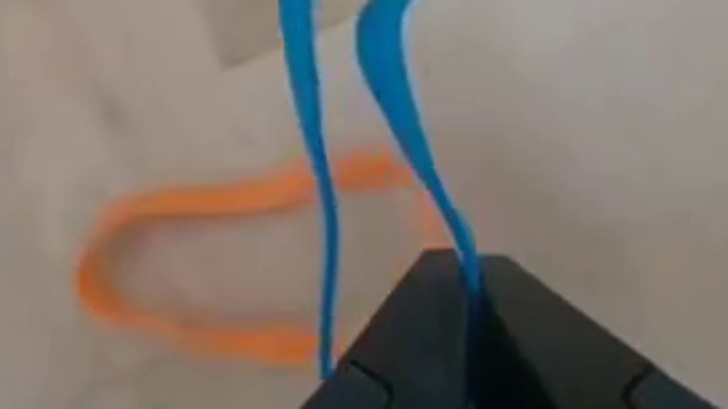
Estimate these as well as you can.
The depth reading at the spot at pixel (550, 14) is 14.8 cm.
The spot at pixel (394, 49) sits 15.2 cm from the camera.
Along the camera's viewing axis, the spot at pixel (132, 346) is 16.2 cm out.
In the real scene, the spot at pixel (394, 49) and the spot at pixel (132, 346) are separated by 7.2 cm, point to point.
